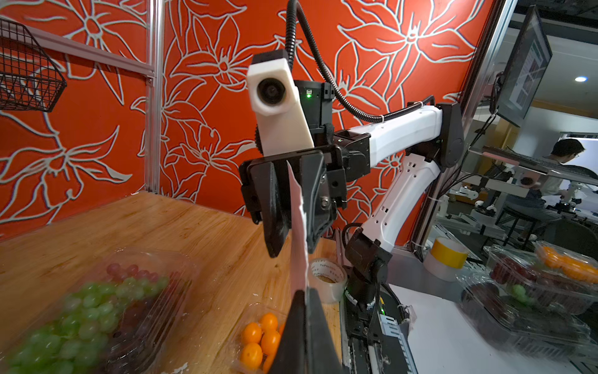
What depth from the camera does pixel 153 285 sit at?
0.330 m

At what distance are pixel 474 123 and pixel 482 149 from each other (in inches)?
4.57

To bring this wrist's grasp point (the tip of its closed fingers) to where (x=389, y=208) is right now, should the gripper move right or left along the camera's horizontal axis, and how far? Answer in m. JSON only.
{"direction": "right", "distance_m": 0.177}

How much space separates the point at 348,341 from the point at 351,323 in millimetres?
32

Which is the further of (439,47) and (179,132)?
(179,132)

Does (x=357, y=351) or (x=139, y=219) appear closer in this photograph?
(x=357, y=351)

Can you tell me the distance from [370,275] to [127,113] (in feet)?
2.754

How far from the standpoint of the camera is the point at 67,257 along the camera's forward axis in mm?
428

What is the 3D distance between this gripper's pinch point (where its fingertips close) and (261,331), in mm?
315

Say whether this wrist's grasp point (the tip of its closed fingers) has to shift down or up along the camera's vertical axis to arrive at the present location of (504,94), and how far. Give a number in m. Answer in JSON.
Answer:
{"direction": "up", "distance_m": 0.246}

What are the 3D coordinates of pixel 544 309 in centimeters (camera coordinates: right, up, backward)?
(52.3, -26.2, -45.2)

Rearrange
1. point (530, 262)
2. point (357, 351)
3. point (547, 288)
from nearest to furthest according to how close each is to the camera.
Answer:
point (357, 351), point (547, 288), point (530, 262)

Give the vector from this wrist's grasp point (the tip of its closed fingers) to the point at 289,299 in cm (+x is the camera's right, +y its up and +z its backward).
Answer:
(-2.8, -18.8, -35.4)

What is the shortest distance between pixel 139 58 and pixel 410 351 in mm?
1023

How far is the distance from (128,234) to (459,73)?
103.2cm

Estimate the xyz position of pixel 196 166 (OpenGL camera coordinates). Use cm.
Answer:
(-41.1, 5.3, -80.9)

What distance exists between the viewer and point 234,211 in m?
0.838

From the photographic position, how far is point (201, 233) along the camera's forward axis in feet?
1.961

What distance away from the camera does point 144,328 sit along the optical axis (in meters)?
0.274

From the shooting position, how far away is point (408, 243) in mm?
769

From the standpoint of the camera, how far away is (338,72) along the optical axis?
68.0 cm

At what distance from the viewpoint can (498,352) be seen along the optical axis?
0.432m

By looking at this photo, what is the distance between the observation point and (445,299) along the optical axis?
21.70 inches

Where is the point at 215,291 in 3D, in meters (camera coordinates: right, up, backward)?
(-0.177, -0.211, -0.427)

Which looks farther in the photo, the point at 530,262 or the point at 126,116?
the point at 126,116

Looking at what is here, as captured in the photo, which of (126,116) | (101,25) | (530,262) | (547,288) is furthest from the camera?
(126,116)

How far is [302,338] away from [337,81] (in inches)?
28.43
